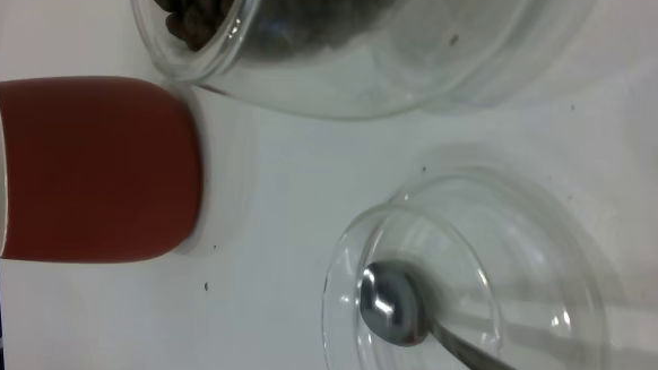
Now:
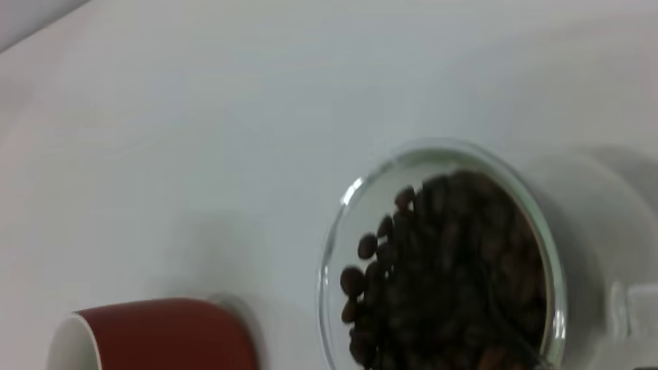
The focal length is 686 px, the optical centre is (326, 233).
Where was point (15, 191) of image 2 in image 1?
[23, 43]
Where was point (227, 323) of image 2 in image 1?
[164, 100]
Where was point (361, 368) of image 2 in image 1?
[168, 13]
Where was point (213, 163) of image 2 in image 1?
out of view
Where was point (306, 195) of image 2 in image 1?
out of view
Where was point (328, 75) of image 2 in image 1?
out of view
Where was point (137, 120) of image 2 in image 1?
out of view
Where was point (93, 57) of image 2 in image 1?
out of view
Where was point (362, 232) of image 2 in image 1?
out of view
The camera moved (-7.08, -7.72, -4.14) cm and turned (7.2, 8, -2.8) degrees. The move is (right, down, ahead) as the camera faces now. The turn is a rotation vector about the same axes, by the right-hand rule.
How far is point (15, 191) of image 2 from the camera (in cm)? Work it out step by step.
Same point in image 1: (23, 43)
Lens distortion: small
With the camera's turn undone = (23, 43) rotated by (-7.2, -8, 2.8) degrees = (-80, 105)
Shift in x = -80 - 15 = -95 px
Pixels from centre = -80 - 326 = -406 px
Depth = (focal length × move right - pixels from centre × move ahead) / shift = (686 × (-7.08) - (-406) × (-4.14)) / (-95) = (-4856.88 - 1680.84) / (-95) = -6537.72 / (-95) = 68.8 cm
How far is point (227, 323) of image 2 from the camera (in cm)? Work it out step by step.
Same point in image 1: (164, 100)
Lens distortion: small
With the camera's turn undone = (164, 100) rotated by (-7.2, -8, 2.8) degrees = (67, 174)
Shift in x = 67 - 227 = -160 px
Pixels from centre = 67 - 326 = -259 px
Depth = (focal length × move right - pixels from centre × move ahead) / shift = (686 × (-7.08) - (-259) × (-4.14)) / (-160) = (-4856.88 - 1072.26) / (-160) = -5929.14 / (-160) = 37.1 cm
